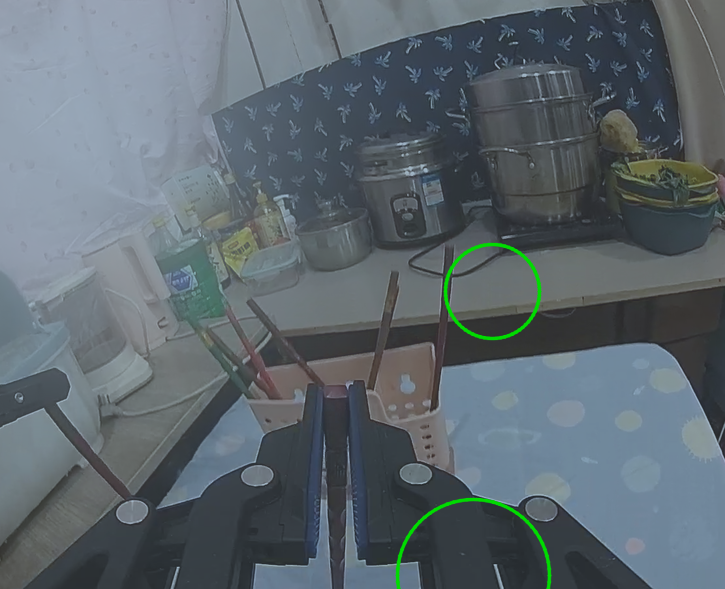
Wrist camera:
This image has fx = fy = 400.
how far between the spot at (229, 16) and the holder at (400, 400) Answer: It's about 138.8 cm.
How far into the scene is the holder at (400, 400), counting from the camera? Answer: 41.8 cm or so.
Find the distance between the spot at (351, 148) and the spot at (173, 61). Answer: Somewhere around 61.5 cm.
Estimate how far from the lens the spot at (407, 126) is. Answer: Depth: 109.4 cm.
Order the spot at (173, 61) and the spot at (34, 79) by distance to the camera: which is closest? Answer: The spot at (34, 79), it seems.
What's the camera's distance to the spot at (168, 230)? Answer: It's 104.1 cm away.
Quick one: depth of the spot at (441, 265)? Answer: Approximately 84.2 cm.
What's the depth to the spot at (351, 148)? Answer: It's roughly 118.1 cm from the lens.
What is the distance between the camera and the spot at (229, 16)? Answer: Its depth is about 112.1 cm.
